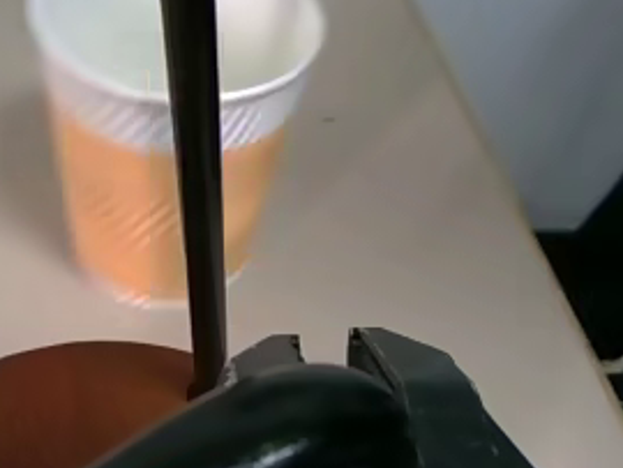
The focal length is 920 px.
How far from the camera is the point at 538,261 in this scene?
0.32m

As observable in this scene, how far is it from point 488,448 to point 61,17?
0.20 metres

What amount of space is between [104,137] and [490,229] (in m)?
0.15

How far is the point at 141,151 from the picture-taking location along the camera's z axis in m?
0.23

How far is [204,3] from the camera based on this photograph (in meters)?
0.10

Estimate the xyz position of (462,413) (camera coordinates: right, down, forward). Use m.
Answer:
(0.012, 0.015, 0.076)

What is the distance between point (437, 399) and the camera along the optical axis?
7.8 centimetres

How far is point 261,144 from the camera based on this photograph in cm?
24.4

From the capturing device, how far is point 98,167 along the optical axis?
0.783ft

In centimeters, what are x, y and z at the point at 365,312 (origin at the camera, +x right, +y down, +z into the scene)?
(1.7, 2.5, 29.1)

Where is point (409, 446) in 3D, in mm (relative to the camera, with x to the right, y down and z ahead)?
(8, 16, 70)

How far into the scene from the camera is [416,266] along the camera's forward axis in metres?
0.31

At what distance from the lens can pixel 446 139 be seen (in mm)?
359

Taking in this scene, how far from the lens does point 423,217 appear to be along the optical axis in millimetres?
325
